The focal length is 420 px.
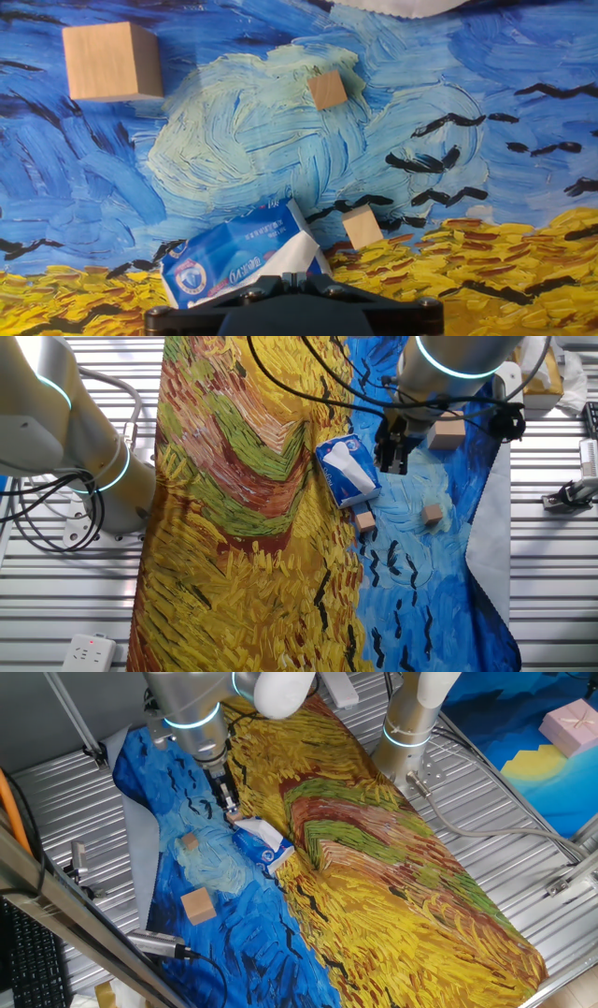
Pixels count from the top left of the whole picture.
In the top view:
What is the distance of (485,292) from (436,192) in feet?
0.375

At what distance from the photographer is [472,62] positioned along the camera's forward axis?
40.4cm

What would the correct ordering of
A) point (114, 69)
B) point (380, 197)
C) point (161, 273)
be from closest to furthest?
point (114, 69), point (161, 273), point (380, 197)

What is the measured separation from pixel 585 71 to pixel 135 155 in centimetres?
44.2

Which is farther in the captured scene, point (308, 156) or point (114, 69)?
point (308, 156)

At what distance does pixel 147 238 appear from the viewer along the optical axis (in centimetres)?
42.9

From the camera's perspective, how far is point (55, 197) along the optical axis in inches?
16.77

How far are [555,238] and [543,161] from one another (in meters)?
0.077

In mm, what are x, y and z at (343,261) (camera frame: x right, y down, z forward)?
(42, 99, 427)

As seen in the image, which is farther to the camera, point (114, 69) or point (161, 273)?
point (161, 273)

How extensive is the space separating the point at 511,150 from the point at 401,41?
0.150 metres

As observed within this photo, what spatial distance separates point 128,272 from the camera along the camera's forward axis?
0.432 m

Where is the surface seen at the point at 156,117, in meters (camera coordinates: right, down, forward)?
(-0.143, -0.045, 0.414)

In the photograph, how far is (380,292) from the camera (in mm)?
429

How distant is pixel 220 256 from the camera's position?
1.279 feet

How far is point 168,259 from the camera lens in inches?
15.88

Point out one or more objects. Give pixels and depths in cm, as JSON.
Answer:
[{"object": "blue packet", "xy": [229, 263], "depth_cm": 38.8}]

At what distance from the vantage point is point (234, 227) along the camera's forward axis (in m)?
0.391
